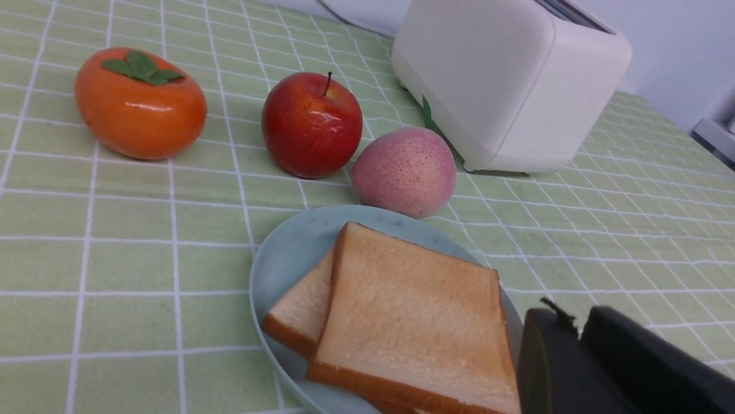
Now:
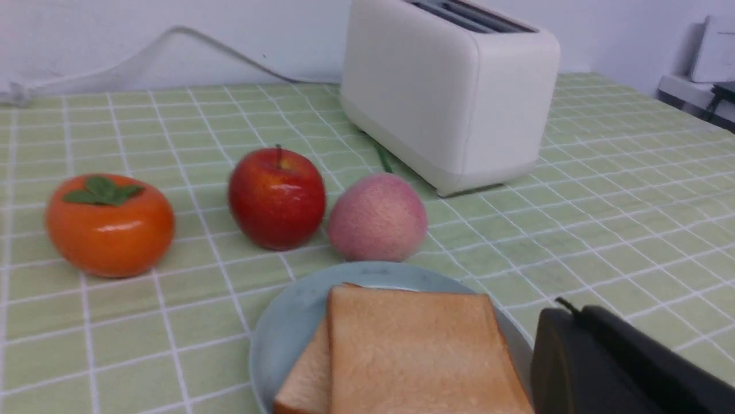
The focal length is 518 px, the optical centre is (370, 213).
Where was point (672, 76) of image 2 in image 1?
[711, 121]
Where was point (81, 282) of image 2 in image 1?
[95, 152]
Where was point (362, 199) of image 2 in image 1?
[396, 146]
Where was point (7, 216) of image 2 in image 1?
[33, 69]
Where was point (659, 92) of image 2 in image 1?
[693, 133]
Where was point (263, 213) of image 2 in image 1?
[294, 133]
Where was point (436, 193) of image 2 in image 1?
[463, 166]
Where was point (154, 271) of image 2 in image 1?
[170, 162]
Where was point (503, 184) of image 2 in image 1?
[529, 175]
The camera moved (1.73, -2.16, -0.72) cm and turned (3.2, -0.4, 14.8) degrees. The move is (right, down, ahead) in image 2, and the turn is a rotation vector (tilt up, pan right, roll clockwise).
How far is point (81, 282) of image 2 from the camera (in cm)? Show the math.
In image 1: (95, 152)
Lens distortion: small
With the camera's turn undone = (95, 152) rotated by (-3.2, 0.4, -14.8) degrees = (97, 252)
Disparity in y = 252 - 282 = -30 px
Pixels from centre = 252 - 213 = 39 px
Depth = (focal length * move down - pixels from centre * move ahead) / disparity = (518 * (-2.16) - 39 * (-0.72)) / (-30) = (-1118.88 - (-28.08)) / (-30) = -1090.8 / (-30) = 36.4 cm
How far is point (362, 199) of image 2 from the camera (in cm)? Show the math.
In image 1: (396, 146)
Lens distortion: small
With the camera's turn undone = (396, 146) rotated by (-3.2, 0.4, -14.8) degrees = (385, 170)
Disparity in y = 170 - 199 = -29 px
Pixels from centre = 170 - 213 = -43 px
Depth = (focal length * move down - pixels from centre * move ahead) / disparity = (518 * (-2.16) - (-43) * (-0.72)) / (-29) = (-1118.88 - 30.96) / (-29) = -1149.84 / (-29) = 39.6 cm
